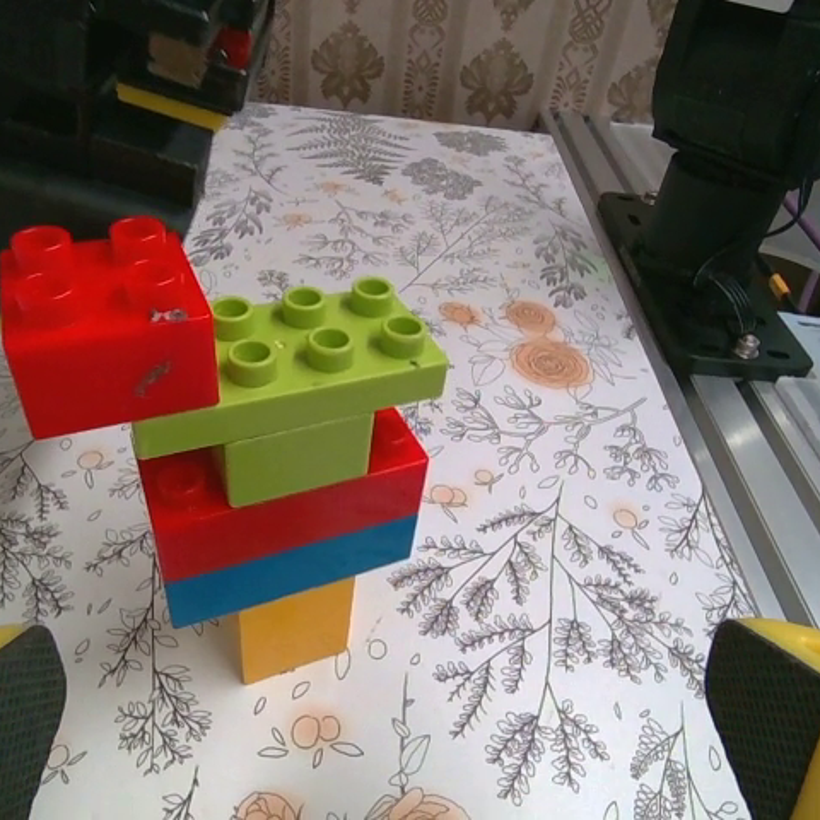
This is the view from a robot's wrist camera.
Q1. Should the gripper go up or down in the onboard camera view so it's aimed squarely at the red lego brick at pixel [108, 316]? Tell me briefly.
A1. Up, in its own frame.

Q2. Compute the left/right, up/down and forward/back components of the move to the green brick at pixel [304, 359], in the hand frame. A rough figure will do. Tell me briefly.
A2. 1 cm left, 2 cm up and 5 cm forward, gripper frame.

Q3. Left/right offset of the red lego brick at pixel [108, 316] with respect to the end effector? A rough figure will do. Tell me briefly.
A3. Estimate: 4 cm left.

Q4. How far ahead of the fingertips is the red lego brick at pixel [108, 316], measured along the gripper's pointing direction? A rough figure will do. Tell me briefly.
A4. Approximately 3 cm.

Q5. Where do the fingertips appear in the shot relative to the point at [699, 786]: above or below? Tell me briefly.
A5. The fingertips appear above the point at [699, 786] in the shot.

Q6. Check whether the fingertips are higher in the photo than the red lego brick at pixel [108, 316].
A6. No.

